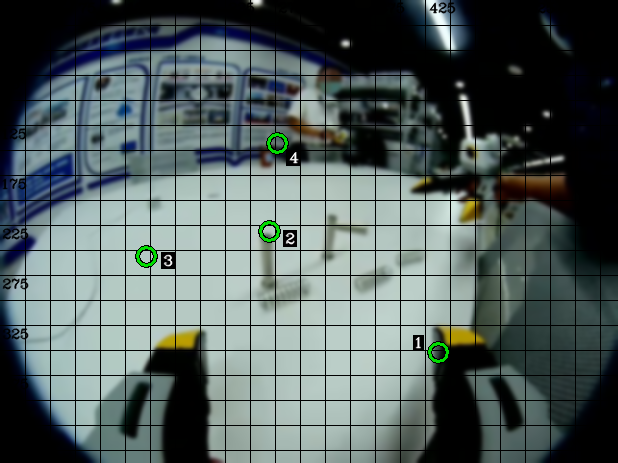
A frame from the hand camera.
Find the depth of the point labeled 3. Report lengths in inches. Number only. 9
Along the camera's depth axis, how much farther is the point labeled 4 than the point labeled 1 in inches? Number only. 94
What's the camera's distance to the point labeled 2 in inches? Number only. 13
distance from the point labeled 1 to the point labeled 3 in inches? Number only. 13
